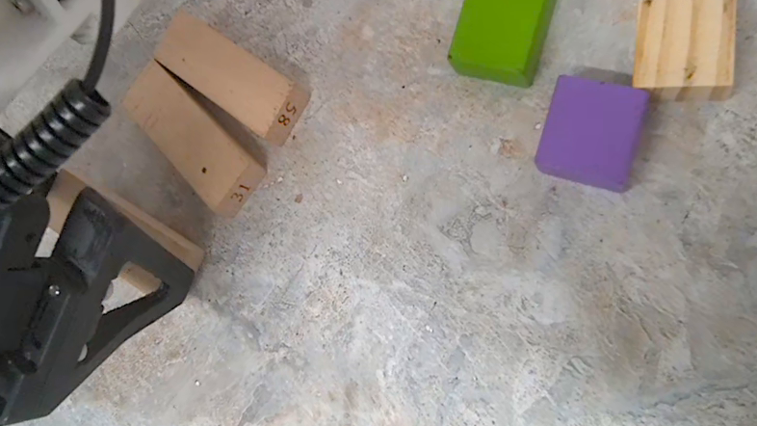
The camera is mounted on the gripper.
- In terms of width, is the purple cube at x=594, y=115 larger than 2 cm? (yes/no)
- yes
- right or left: to end up in the horizontal centre of the frame, which way does the purple cube at x=594, y=115 move?
- left
